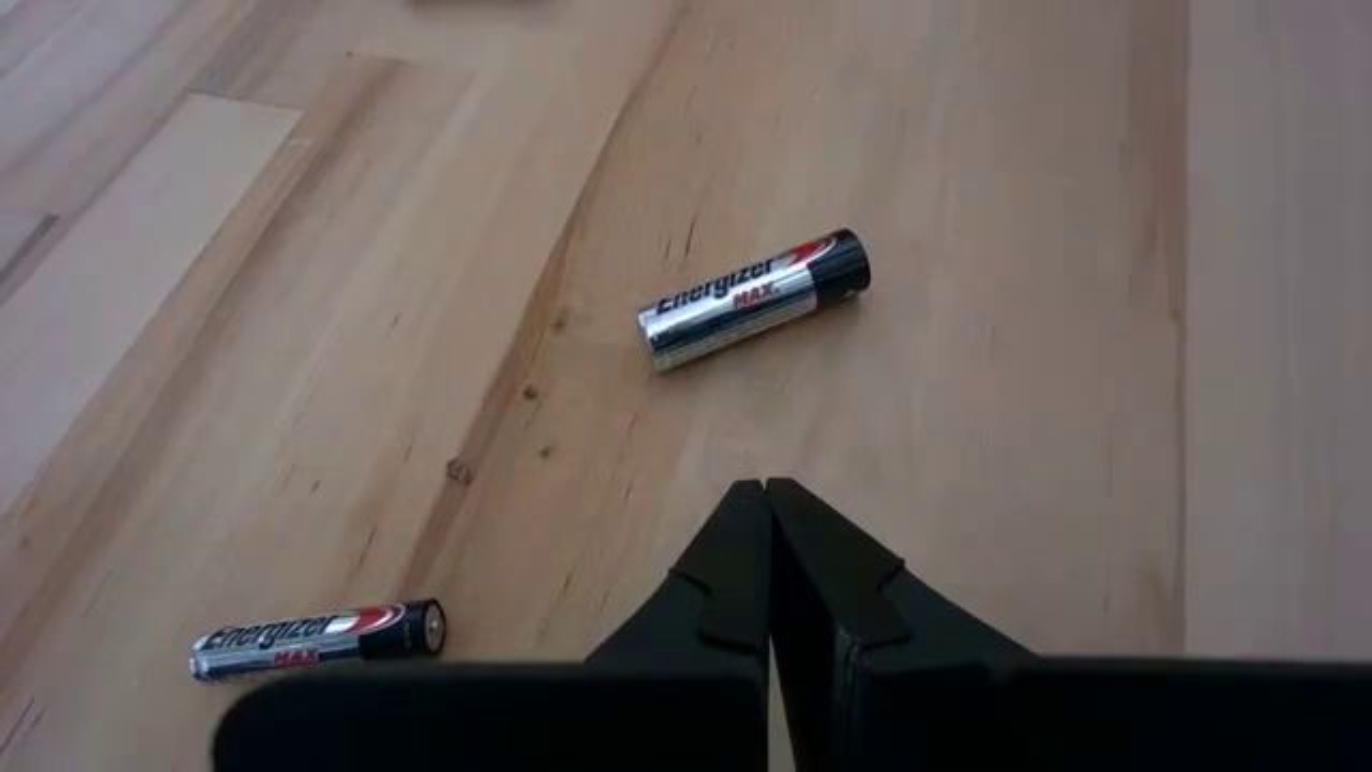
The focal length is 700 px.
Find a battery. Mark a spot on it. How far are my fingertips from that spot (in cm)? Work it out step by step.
Where the fingertips would meet: pixel (755, 513), depth: about 11.0 cm
Battery: pixel (817, 275), depth: about 14.4 cm
Ahead = object depth - fingertip depth = 14.4 - 11.0 = 3.4 cm
Right of the fingertips: about 1.6 cm
Down from the fingertips: about -4.3 cm
Straight-line distance = sqrt(ahead^2 + right^2 + down^2) = sqrt(3.4^2 + 1.6^2 + (-4.3)^2) = 5.7 cm
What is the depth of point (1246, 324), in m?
0.14
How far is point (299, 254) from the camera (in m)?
0.17
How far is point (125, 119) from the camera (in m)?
0.21
